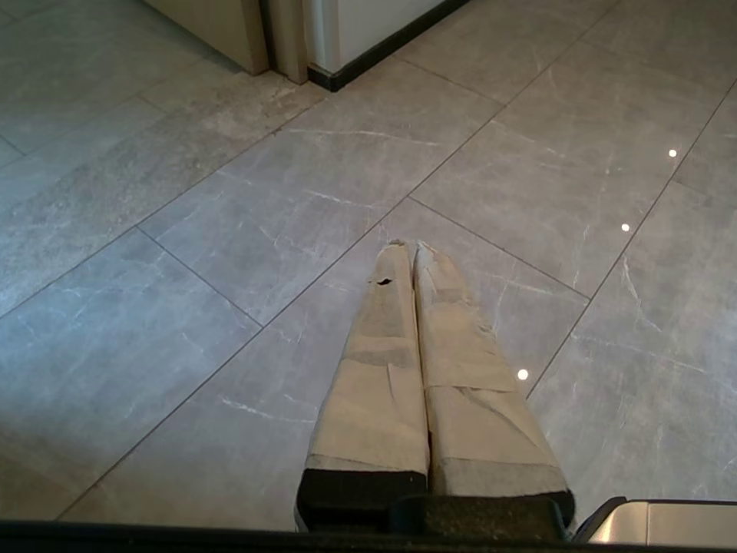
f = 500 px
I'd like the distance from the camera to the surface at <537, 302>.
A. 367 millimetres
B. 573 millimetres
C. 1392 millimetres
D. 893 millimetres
D.
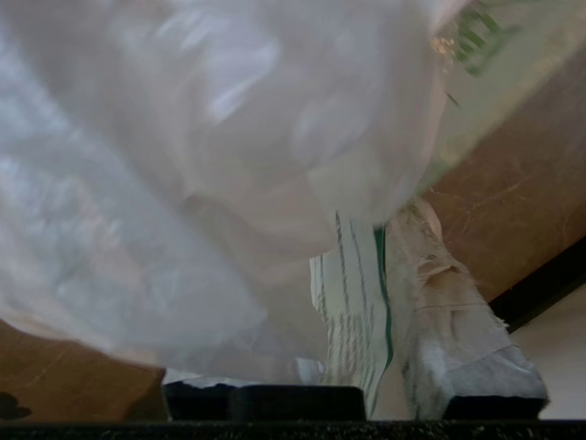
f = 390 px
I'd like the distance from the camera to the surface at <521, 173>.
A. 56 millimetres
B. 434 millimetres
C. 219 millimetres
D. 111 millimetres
B.
